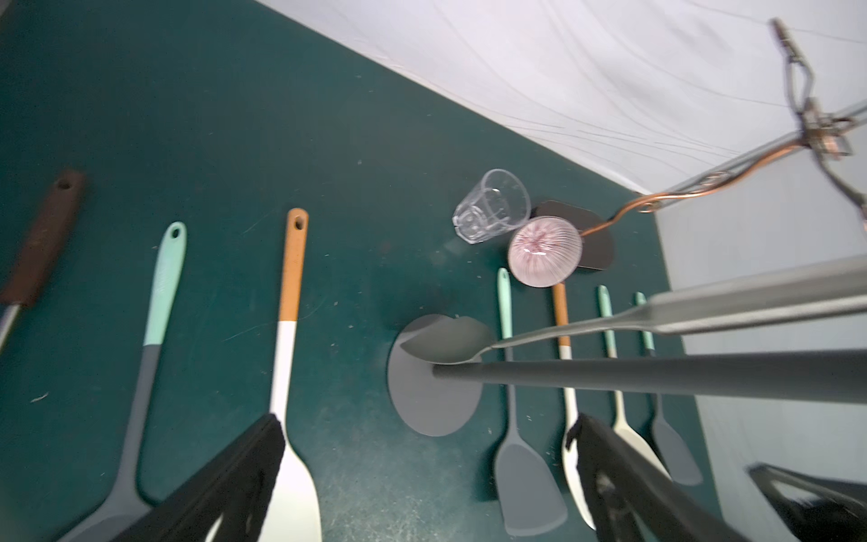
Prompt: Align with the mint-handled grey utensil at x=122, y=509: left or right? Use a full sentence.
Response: Relative to the gripper, the mint-handled grey utensil at x=122, y=509 is on the left.

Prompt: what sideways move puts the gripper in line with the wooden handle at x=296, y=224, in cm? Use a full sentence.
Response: Relative to the jaws, the side-to-side position of the wooden handle at x=296, y=224 is 15.8 centimeters to the left.

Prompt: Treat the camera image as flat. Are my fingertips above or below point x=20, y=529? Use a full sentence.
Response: The fingertips appear above point x=20, y=529 in the camera image.

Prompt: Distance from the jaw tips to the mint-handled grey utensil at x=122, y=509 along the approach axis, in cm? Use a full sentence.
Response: The approach depth from the fingertips to the mint-handled grey utensil at x=122, y=509 is about 6.9 centimeters.

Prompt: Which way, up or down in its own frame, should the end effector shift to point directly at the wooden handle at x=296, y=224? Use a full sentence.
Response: In gripper coordinates, pointing straight at the wooden handle at x=296, y=224 requires the gripper to move down.

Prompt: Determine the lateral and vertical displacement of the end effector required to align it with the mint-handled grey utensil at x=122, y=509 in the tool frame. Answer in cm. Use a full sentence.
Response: In the gripper frame, pointing the fingers straight at the mint-handled grey utensil at x=122, y=509 calls for a shift of 24.2 centimeters to the left and 18.4 centimeters down.

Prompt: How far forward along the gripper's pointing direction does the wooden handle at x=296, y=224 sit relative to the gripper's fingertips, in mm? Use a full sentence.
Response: The wooden handle at x=296, y=224 lies ahead of the gripper tips, along the gripper axis, by 280 millimeters.

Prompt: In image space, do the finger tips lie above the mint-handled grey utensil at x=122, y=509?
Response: Yes.

